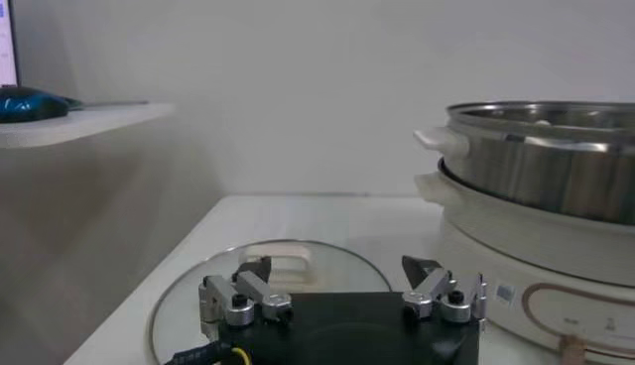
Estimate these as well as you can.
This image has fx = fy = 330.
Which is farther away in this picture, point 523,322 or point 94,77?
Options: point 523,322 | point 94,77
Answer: point 94,77
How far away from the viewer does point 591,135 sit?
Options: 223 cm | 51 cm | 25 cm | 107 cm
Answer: 25 cm
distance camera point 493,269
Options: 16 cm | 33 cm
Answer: 33 cm
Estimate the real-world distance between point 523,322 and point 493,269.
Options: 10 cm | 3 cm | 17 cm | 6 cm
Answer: 6 cm
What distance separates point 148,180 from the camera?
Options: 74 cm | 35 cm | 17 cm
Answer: 74 cm
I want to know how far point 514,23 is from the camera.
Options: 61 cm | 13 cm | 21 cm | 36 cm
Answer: 61 cm
